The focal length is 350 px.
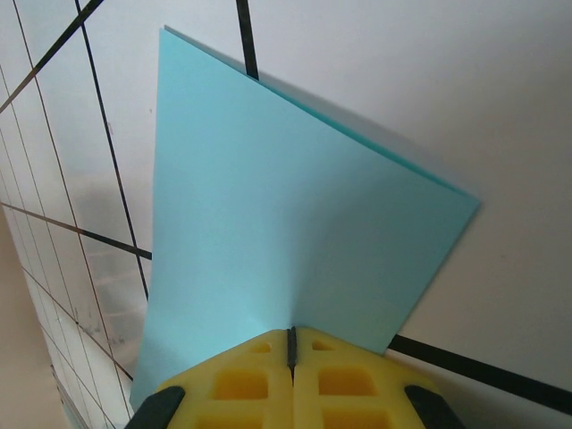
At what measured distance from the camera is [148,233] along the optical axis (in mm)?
148

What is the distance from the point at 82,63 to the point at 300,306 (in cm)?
14.3

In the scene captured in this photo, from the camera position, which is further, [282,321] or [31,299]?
[31,299]

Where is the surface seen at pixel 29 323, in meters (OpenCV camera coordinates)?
(-0.427, 0.176, 0.581)

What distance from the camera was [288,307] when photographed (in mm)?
93

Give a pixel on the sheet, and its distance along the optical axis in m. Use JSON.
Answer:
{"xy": [286, 206], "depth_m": 0.084}

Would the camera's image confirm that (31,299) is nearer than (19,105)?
No

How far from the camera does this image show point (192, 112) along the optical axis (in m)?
0.102

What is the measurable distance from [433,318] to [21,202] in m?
0.447

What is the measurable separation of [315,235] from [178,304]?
8.9 centimetres

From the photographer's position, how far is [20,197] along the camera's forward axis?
381 mm

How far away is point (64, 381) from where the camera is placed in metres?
0.528

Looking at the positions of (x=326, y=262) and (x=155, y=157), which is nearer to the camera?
(x=326, y=262)

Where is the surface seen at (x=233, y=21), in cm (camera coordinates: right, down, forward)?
(-1.2, -4.5, 8.0)

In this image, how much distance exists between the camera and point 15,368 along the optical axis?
22.88 inches

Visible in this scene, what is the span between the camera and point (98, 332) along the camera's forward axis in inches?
10.60

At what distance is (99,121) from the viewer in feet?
0.509
